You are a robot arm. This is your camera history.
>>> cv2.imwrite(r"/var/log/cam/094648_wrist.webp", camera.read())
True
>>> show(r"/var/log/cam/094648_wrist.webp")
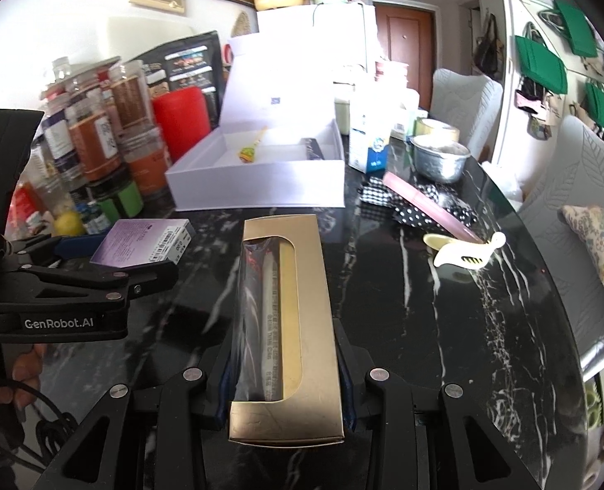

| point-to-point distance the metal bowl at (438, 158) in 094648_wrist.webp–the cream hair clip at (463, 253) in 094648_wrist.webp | 16.8 cm |
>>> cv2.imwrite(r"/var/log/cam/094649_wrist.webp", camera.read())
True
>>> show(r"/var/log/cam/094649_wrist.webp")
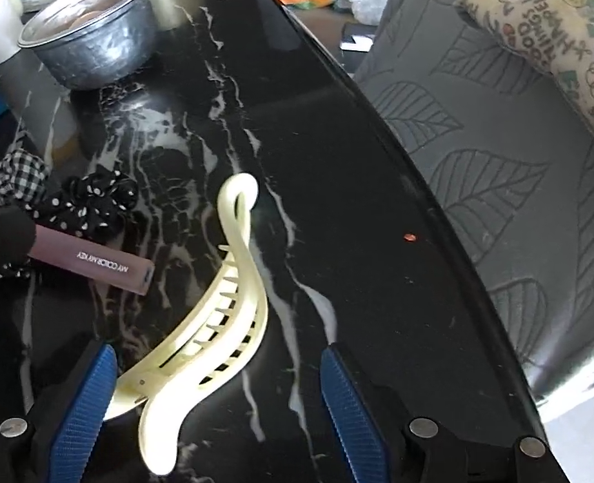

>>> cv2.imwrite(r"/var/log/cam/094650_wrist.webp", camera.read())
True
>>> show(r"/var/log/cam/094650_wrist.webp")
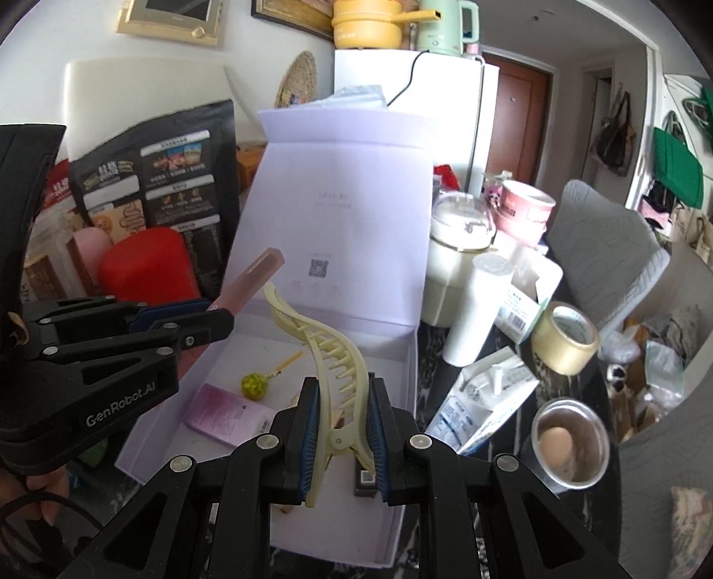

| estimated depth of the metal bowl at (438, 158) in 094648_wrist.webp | 31.1 cm |
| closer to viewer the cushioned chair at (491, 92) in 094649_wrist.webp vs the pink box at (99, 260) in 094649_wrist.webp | the pink box |
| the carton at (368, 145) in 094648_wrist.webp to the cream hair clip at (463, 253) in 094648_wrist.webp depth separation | 12.7 cm |
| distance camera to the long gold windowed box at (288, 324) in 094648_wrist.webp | 9.2 cm |
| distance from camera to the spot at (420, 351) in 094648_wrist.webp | 16.0 cm |
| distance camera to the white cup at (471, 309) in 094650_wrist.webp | 27.5 cm |
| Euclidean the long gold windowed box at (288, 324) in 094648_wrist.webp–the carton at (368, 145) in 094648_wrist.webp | 31.8 cm |
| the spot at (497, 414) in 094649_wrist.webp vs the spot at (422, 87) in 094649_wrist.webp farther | the spot at (422, 87) in 094649_wrist.webp |
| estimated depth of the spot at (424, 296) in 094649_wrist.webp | 14.5 cm |
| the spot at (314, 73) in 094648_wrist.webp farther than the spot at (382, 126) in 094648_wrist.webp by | 11.2 cm |
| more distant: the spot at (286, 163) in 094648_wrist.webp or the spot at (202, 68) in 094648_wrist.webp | the spot at (202, 68) in 094648_wrist.webp |
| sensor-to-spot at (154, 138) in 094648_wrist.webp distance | 31.4 cm |
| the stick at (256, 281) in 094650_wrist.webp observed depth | 18.3 cm |
